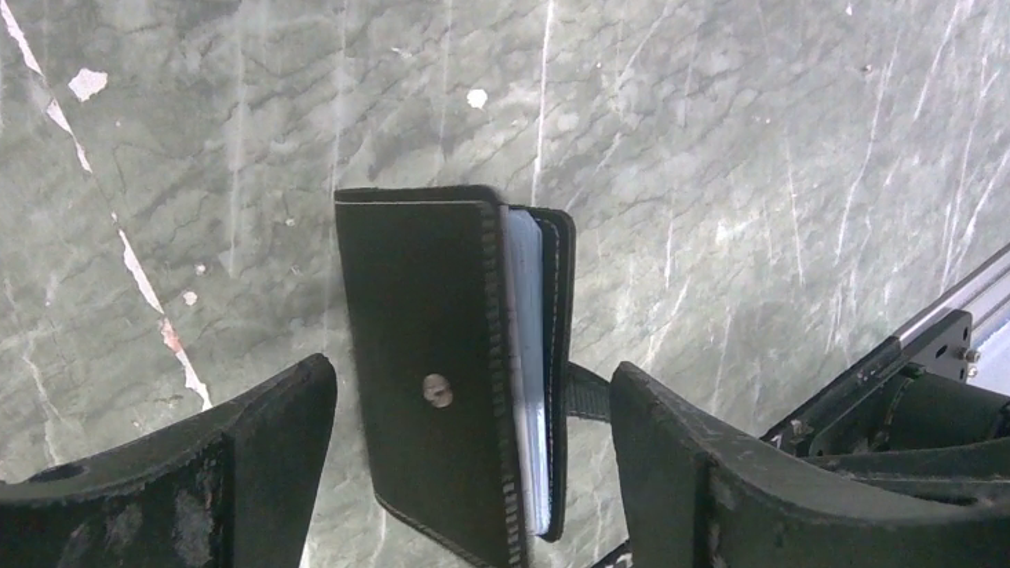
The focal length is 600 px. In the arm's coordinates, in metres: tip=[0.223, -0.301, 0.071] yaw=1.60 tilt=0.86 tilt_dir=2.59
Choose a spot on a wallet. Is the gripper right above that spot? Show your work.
Wallet: at (430, 291)
Where the gripper would land: (471, 368)
Error right in the image ≈ -0.005 m
Error up in the image ≈ 0.018 m
Image right, in the arm's axes = (cos(yaw), sin(yaw)) = (cos(1.60), sin(1.60)) = (-0.029, 1.000)
Image up, in the arm's axes = (-sin(yaw), cos(yaw)) = (-1.000, -0.029)
Move = error right × image right + error up × image up = -0.005 × (-0.029, 1.000) + 0.018 × (-1.000, -0.029) = (-0.018, -0.006) m
Goal = tip + move = (0.223, -0.301) + (-0.018, -0.006) = (0.205, -0.307) m
Distance to move = √((-0.018)² + (-0.006)²) = 0.019 m
Lined up (within 0.02 m)? 0.019 < 0.02, so yes
